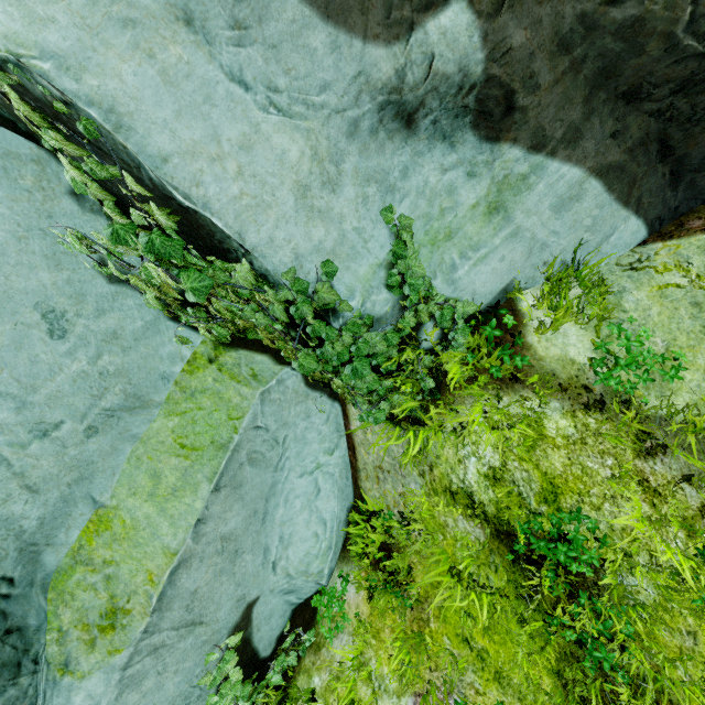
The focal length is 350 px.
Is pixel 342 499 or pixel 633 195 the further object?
pixel 342 499

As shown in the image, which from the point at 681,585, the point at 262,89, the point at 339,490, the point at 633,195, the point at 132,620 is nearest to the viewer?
the point at 262,89

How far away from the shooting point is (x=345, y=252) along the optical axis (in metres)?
2.63

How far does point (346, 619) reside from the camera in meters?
3.57

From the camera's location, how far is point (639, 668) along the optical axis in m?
2.39

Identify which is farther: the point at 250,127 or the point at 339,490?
the point at 339,490

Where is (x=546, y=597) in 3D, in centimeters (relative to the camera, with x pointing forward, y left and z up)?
(264, -145, -183)

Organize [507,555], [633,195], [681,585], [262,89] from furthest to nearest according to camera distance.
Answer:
1. [507,555]
2. [633,195]
3. [681,585]
4. [262,89]

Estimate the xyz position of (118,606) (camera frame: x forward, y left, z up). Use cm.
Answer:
(257, 171, -185)

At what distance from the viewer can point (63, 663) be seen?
2.37 metres

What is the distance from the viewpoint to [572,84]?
7.43 feet

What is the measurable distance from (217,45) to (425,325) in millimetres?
2217

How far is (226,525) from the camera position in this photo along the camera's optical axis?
9.97 ft

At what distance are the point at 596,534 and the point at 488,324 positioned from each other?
6.13ft

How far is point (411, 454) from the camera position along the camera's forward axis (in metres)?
2.74

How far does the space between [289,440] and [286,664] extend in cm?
225

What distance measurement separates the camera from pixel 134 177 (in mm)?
2072

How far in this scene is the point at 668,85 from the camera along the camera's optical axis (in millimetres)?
2254

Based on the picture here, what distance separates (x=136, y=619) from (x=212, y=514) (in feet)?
2.63

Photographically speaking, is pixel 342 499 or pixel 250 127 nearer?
pixel 250 127

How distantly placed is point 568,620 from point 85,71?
15.0ft

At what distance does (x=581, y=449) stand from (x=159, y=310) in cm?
371

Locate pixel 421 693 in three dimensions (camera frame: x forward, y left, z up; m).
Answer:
(3.09, -0.60, -2.99)
